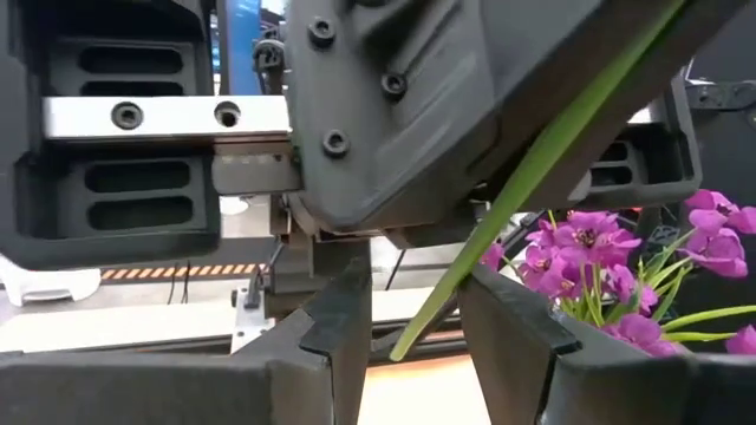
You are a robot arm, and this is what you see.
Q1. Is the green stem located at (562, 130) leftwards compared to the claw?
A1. no

